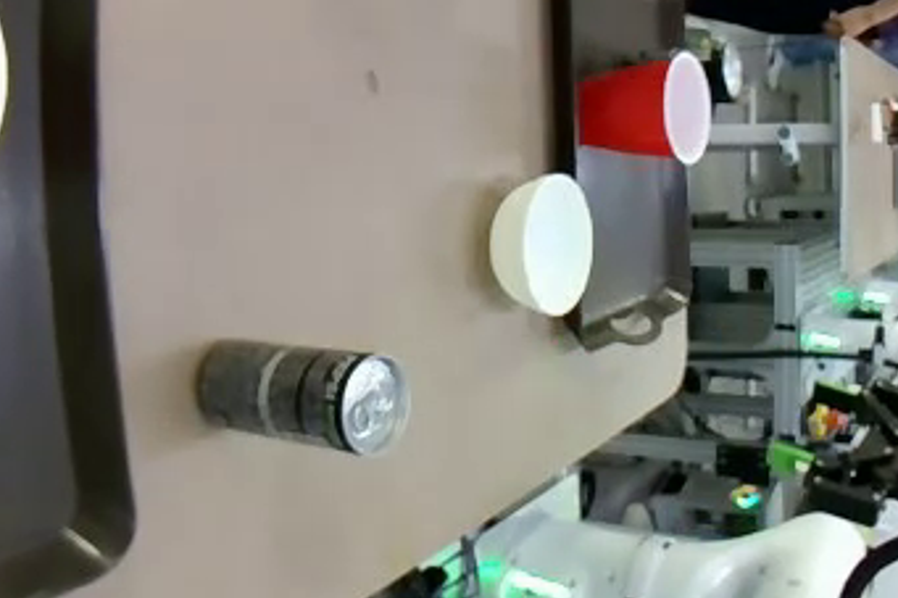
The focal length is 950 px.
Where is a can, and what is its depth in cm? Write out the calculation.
Position in the image: (343, 399)
Edge pixels: (298, 440), (308, 348)
Apparent span = sqrt((308 - 298)**2 + (440 - 348)**2) = 93 px
True span ~ 5.1 cm
Depth = focal length * true span / apparent span = 950 * 5.1 / 93 = 52.1 cm
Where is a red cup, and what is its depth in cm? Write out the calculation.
Position in the image: (649, 109)
Edge pixels: (645, 64), (645, 154)
Apparent span = 154 - 64 = 90 px
True span ~ 9.2 cm
Depth = focal length * true span / apparent span = 950 * 9.2 / 90 = 97.1 cm
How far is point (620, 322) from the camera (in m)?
1.11
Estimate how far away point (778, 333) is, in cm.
347.6
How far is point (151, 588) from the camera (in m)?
0.53
